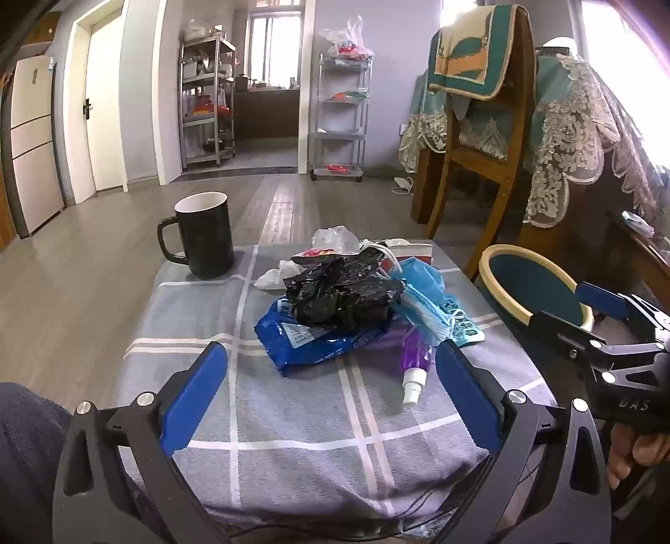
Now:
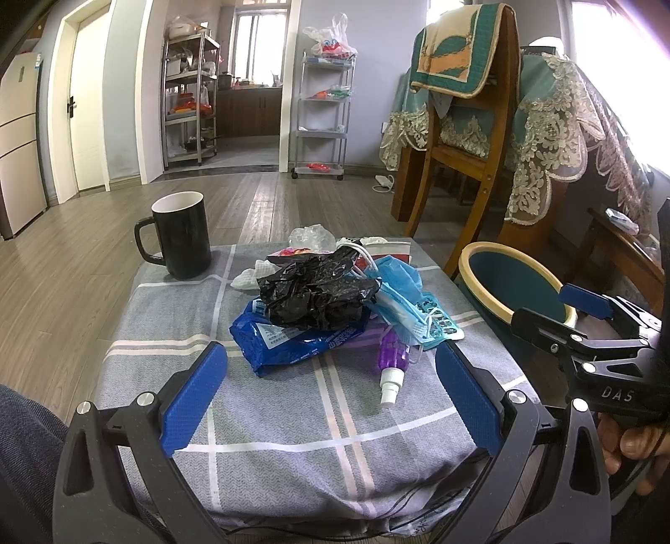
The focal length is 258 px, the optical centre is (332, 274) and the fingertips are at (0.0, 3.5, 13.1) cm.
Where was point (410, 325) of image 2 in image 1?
[434, 326]
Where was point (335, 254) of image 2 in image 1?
[360, 255]
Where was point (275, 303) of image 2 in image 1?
[302, 303]
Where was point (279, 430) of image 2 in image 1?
[302, 429]
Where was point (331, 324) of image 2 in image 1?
[358, 324]
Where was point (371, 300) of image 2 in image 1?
[396, 301]
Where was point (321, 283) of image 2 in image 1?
[348, 284]
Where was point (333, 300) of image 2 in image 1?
[361, 300]
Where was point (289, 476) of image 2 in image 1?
[312, 475]
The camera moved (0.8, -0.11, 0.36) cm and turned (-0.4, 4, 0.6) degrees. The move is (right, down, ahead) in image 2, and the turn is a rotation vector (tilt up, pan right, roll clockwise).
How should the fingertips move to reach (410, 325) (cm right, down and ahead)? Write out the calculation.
Same point in image 1: (434, 326)
Lens distortion: small
Without the rotation = (434, 326) rotated by (0.4, -4, -0.6) degrees = (414, 322)
Parallax in x = 414 - 410 = 4 px, too small to triangulate
Depth by eye ≈ 23.5 cm
Right of the camera ≈ 7.5 cm
Down from the camera ≈ 4.9 cm
Offset = (right, down, depth) - fingertips = (7.5, 4.9, 23.5) - (0.0, 3.5, 13.1) = (7.5, 1.4, 10.4) cm
Between the fingers? no
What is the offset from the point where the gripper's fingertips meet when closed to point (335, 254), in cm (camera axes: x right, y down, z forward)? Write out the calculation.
Same point in image 1: (360, 255)
Lens distortion: small
Without the rotation = (360, 255) rotated by (0.4, -4, -0.6) degrees = (342, 253)
Parallax in x = 342 - 335 = 7 px, too small to triangulate
Depth by eye ≈ 26.8 cm
Right of the camera = (x - centre x) · depth / focal length = (335 - 332) · 26.8 / 258 = 0.3 cm
Down from the camera = (y - centre y) · depth / focal length = (254 - 274) · 26.8 / 258 = -2.1 cm
Offset = (right, down, depth) - fingertips = (0.3, -2.1, 26.8) - (0.0, 3.5, 13.1) = (0.3, -5.6, 13.7) cm
Between the fingers? no
